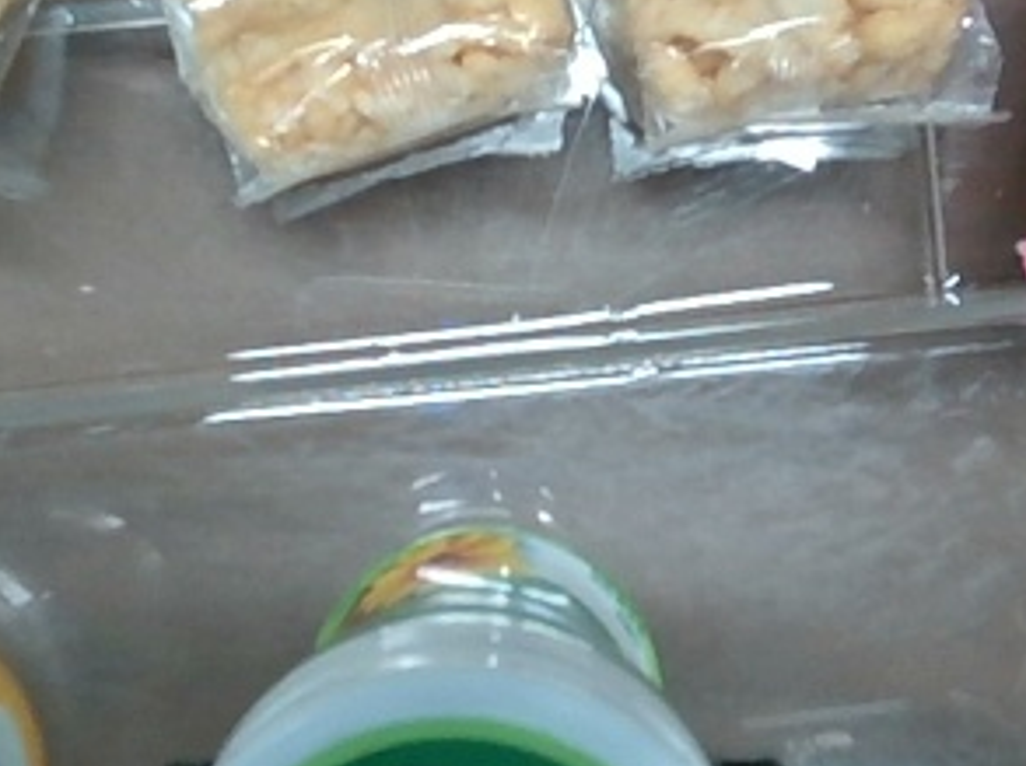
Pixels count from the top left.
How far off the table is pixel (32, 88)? 0.0 centimeters
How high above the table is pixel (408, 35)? 5.3 centimeters
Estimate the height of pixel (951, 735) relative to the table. 0.0 centimeters
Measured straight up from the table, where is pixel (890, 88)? 5.5 centimeters
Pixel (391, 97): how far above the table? 5.3 centimeters
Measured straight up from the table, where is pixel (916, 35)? 5.8 centimeters
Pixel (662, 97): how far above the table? 5.2 centimeters
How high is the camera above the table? 28.9 centimeters
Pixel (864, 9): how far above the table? 5.6 centimeters
